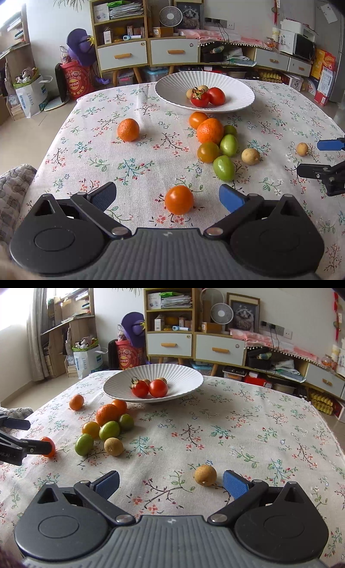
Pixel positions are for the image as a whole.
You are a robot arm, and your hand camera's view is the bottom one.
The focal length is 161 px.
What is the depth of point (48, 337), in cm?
135.3
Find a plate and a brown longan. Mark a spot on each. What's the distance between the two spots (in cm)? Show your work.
Plate: at (183, 382), depth ≈ 33.9 cm
Brown longan: at (205, 475), depth ≈ 16.7 cm
Gap in the image plane ≈ 15.7 cm
Depth gap = 33.9 − 16.7 = 17.2 cm
Distance = √(gap in the image plane² + depth gap²) = √(15.7² + 17.2²) = 23.3 cm
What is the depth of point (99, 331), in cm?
140.7
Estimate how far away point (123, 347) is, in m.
1.235
